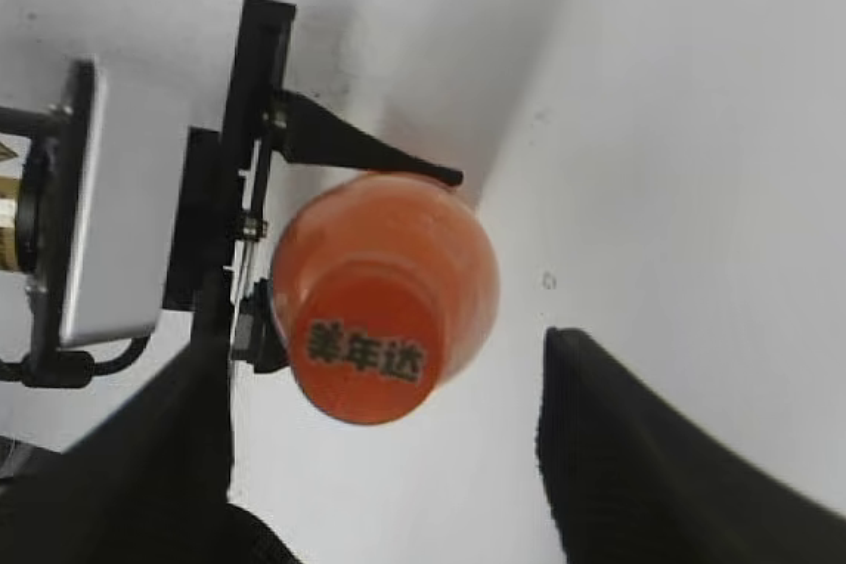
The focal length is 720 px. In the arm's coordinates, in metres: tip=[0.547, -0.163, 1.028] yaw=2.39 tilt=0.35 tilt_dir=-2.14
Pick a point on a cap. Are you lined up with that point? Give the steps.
Cap: pixel (363, 346)
Going straight down, the gripper lands at: (388, 389)
Offset right in the picture ≈ -0.004 m
Offset up in the picture ≈ 0.007 m
Picture right, in the arm's axes = (cos(yaw), sin(yaw)) = (cos(2.39), sin(2.39)) = (-0.731, 0.683)
Picture up, in the arm's axes = (-sin(yaw), cos(yaw)) = (-0.683, -0.731)
Move = offset right × picture right + offset up × picture up = -0.004 × (-0.731, 0.683) + 0.007 × (-0.683, -0.731) = (-0.002, -0.008) m
Target = tip + move = (0.547, -0.163) + (-0.002, -0.008) = (0.545, -0.171) m
Length of the move = √((-0.002)² + (-0.008)²) = 0.008 m
Lined up (within 0.02 m)? 0.008 < 0.02, so yes
